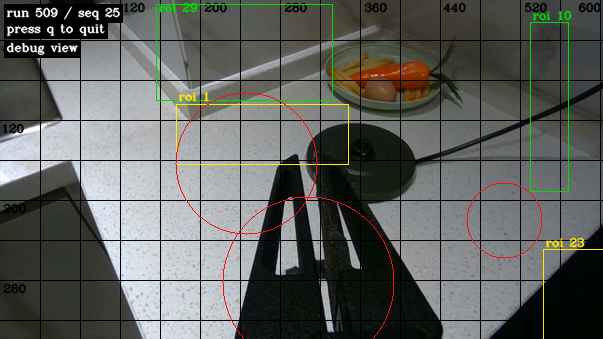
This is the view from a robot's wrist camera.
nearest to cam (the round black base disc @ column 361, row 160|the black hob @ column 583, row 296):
the black hob
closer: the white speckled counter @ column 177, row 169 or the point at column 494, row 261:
the point at column 494, row 261
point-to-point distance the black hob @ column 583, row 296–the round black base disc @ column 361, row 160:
0.260 m
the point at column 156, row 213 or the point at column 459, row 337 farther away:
the point at column 156, row 213
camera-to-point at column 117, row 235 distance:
0.392 m
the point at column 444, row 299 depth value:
0.352 m
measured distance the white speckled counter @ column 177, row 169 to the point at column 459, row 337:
0.374 m
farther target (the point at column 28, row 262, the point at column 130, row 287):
the point at column 28, row 262
